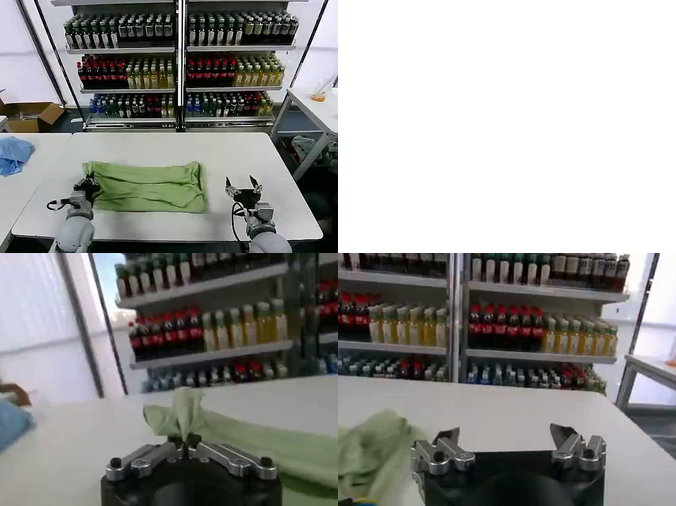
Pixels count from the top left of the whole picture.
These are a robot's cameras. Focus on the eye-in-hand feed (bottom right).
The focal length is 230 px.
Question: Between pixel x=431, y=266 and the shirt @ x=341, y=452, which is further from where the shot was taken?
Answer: Pixel x=431, y=266

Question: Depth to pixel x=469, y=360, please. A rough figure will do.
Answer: 1.5 m

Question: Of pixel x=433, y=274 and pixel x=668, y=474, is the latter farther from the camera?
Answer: No

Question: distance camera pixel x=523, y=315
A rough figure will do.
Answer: 1.3 m

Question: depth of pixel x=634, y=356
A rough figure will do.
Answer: 1.2 m

